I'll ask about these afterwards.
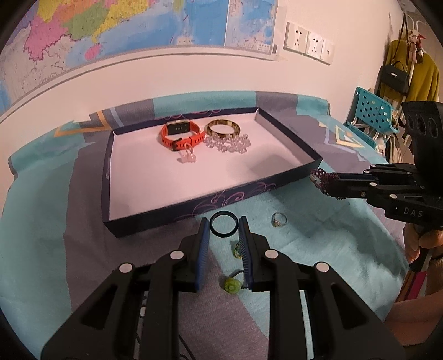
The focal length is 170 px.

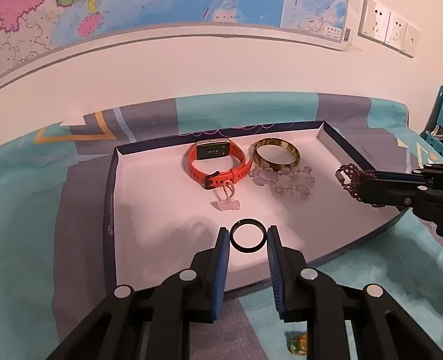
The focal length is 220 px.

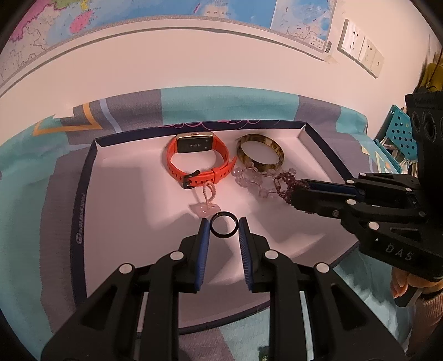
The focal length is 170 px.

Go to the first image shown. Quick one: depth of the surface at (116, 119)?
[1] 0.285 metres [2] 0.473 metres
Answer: 1
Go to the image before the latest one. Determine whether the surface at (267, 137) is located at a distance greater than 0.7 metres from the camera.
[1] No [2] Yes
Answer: 1
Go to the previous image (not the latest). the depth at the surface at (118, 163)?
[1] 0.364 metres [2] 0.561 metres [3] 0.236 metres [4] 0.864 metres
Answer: 3
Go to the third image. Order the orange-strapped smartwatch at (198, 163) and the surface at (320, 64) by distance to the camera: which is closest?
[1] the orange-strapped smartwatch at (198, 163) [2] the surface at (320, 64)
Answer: 1
